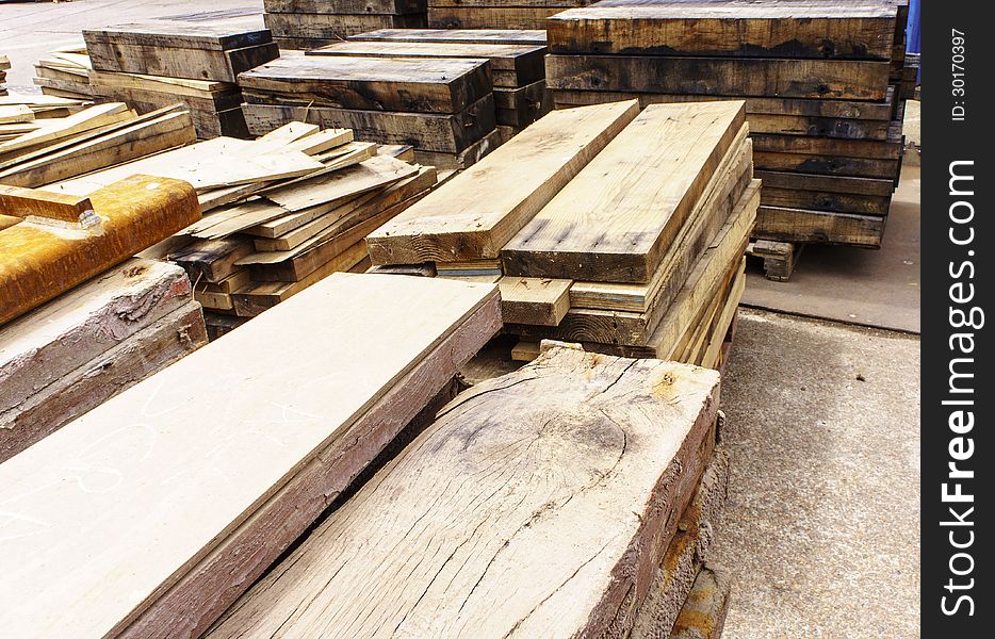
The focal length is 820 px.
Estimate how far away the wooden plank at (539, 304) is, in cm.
236.9
